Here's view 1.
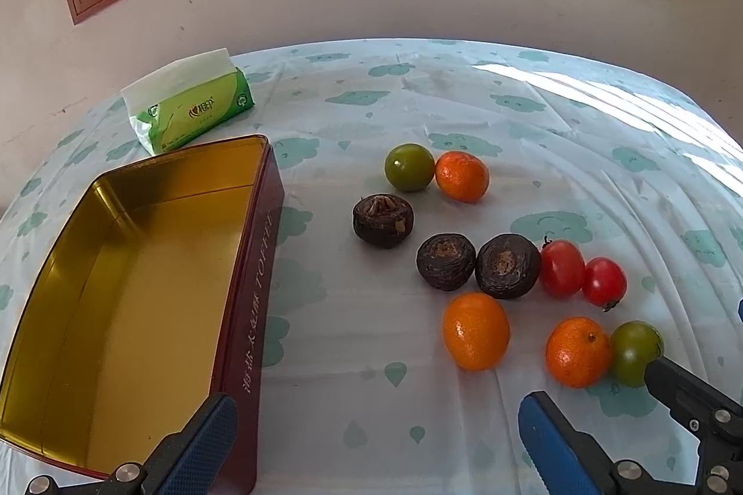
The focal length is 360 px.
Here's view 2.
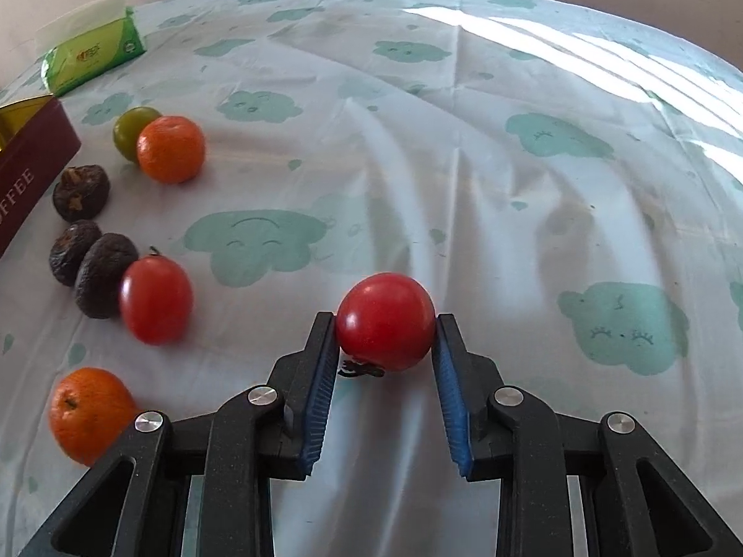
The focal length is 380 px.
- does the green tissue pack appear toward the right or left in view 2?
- left
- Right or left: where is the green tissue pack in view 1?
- left
